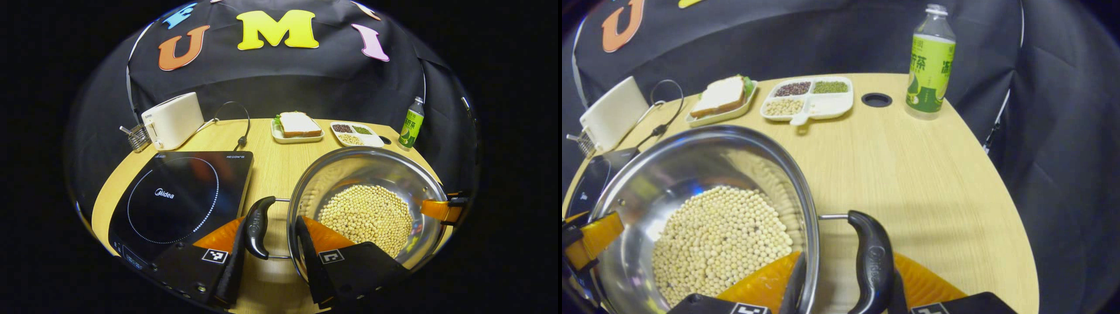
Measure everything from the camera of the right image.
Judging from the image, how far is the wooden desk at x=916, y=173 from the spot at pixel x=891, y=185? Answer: About 38 mm, straight-line.
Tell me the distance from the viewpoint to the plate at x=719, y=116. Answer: Somewhere near 349 mm.
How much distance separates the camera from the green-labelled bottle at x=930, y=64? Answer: About 252 mm from the camera.
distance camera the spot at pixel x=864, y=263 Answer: The spot at pixel x=864, y=263 sits about 97 mm away.
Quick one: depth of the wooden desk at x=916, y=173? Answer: Estimated at 243 mm.
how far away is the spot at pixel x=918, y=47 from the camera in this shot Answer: Close to 246 mm.
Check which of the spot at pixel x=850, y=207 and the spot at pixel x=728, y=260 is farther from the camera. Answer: That would be the spot at pixel x=850, y=207.
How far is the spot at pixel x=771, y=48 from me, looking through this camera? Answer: The camera is 519 mm from the spot at pixel x=771, y=48.
